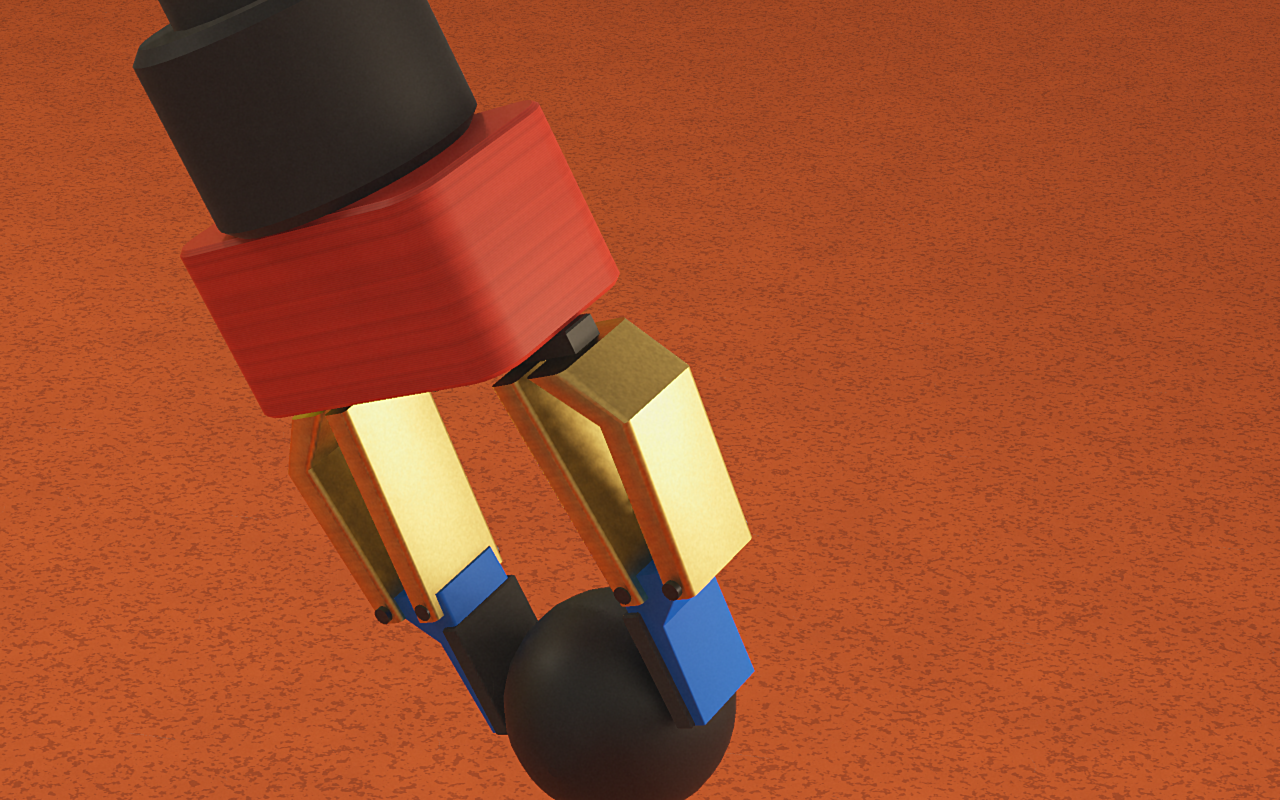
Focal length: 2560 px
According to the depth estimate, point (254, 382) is 597 mm from the camera.
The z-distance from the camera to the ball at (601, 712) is 596 mm.
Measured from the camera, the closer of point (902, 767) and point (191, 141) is point (191, 141).
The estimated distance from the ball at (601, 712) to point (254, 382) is 112 mm.
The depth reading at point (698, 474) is 571 mm.
